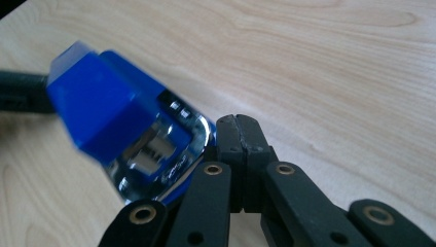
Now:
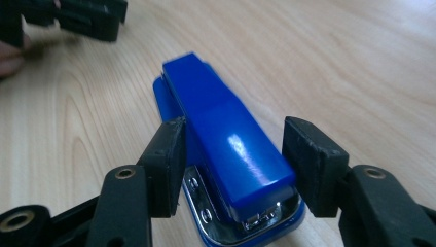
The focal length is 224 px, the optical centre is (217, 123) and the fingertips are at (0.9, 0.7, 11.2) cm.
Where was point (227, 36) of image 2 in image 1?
[134, 18]
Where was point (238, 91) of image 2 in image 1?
[150, 63]
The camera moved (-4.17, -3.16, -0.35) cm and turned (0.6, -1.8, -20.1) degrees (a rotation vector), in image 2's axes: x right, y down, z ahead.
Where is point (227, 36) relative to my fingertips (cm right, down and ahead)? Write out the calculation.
In image 1: (134, 18)
Lens distortion: small
With the camera's turn undone = (134, 18) rotated by (-0.6, 1.8, 20.1) degrees = (182, 1)
Disparity in x = 182 - 227 = -45 px
Pixels from centre = 182 - 217 = -35 px
Depth = (focal length * move right - pixels from centre * move ahead) / disparity = (224 * (-4.17) - (-35) * (-0.35)) / (-45) = (-934.08 - 12.25) / (-45) = -946.33 / (-45) = 21.0 cm
Right of the camera = (x - centre x) * depth / focal length = (227 - 217) * 21.0 / 224 = 0.9 cm
Down from the camera = (y - centre y) * depth / focal length = (36 - 123) * 21.0 / 224 = -8.2 cm
Offset = (right, down, depth) - fingertips = (0.9, -8.2, 21.0) - (0.9, 0.7, 11.2) = (0.0, -8.9, 9.8) cm
Between the fingers? no
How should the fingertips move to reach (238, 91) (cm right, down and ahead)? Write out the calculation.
In image 1: (150, 63)
Lens distortion: small
With the camera's turn undone = (150, 63) rotated by (-0.6, 1.8, 20.1) degrees = (182, 48)
Disparity in x = 182 - 238 = -56 px
Pixels from centre = 182 - 217 = -35 px
Depth = (focal length * move right - pixels from centre * move ahead) / disparity = (224 * (-4.17) - (-35) * (-0.35)) / (-56) = (-934.08 - 12.25) / (-56) = -946.33 / (-56) = 16.9 cm
Right of the camera = (x - centre x) * depth / focal length = (238 - 217) * 16.9 / 224 = 1.6 cm
Down from the camera = (y - centre y) * depth / focal length = (91 - 123) * 16.9 / 224 = -2.4 cm
Offset = (right, down, depth) - fingertips = (1.6, -2.4, 16.9) - (0.9, 0.7, 11.2) = (0.7, -3.1, 5.7) cm
Between the fingers? no
